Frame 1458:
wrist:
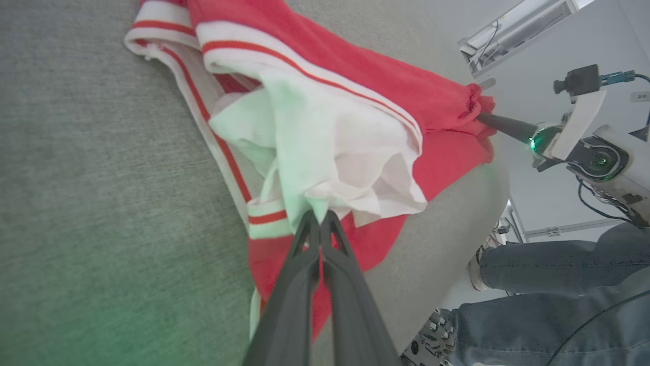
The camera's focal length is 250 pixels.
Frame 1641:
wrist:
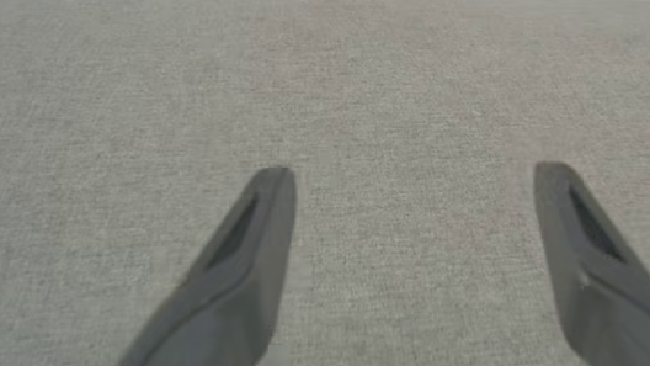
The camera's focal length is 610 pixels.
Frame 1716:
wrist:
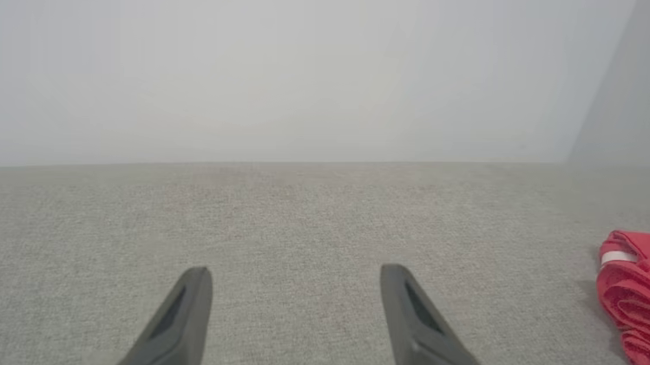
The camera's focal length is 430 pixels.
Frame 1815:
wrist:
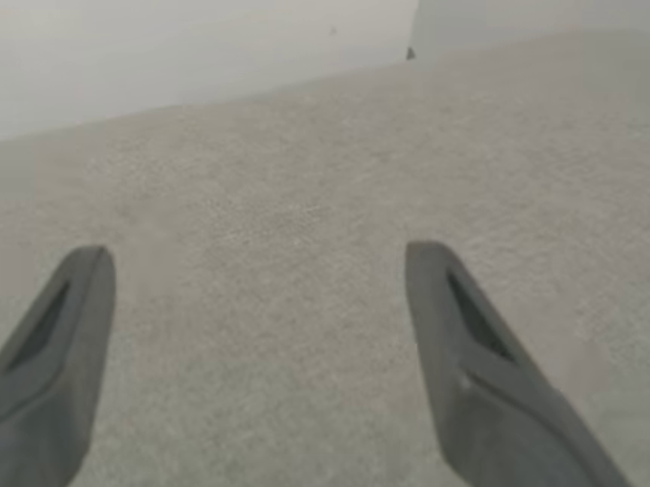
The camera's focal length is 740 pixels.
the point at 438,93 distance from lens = 41.1 centimeters.
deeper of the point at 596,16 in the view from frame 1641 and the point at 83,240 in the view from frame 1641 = The point at 596,16 in the view from frame 1641.
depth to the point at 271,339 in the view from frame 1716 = 22.5 centimeters.
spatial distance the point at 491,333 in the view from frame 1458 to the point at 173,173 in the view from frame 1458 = 73.7 centimeters.
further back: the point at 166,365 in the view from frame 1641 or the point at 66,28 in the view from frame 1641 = The point at 66,28 in the view from frame 1641.
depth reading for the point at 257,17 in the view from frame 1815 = 59.2 centimeters.
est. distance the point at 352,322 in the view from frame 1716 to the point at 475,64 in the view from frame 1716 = 54.0 centimeters.
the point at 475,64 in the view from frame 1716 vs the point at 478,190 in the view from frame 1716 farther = The point at 475,64 in the view from frame 1716.
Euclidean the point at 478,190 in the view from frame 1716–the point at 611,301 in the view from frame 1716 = 16.3 centimeters.
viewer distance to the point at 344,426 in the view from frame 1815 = 21.7 centimeters.
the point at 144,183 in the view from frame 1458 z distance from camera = 10.5 centimeters.
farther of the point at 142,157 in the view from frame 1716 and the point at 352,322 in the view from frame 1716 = The point at 142,157 in the view from frame 1716.
